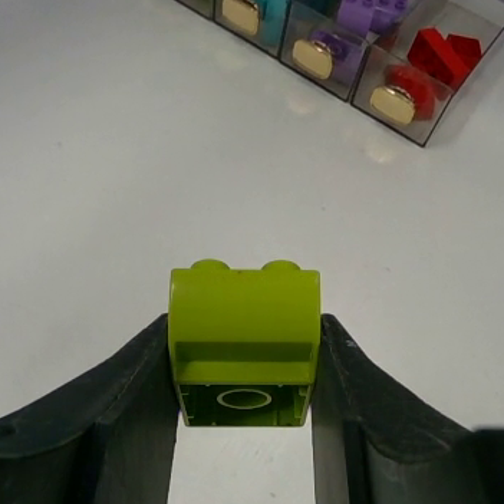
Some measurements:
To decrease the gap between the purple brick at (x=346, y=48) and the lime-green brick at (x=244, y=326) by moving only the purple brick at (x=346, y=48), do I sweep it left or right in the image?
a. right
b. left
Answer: b. left
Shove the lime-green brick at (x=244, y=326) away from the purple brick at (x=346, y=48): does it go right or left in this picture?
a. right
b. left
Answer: b. left
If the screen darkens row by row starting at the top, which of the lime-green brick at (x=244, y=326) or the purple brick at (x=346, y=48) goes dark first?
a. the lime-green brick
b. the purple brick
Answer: b. the purple brick
